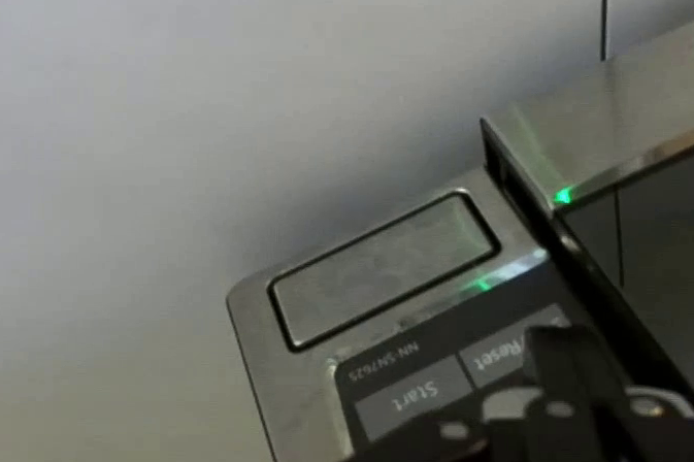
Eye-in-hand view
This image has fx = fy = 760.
the partly covered Reset button at (491, 355) / the large blank button at (386, 269) distance: 4.2 cm
length estimate for the large blank button at (386, 269): 6.5 cm
camera-to-large blank button at (386, 269) distance: 21.4 cm
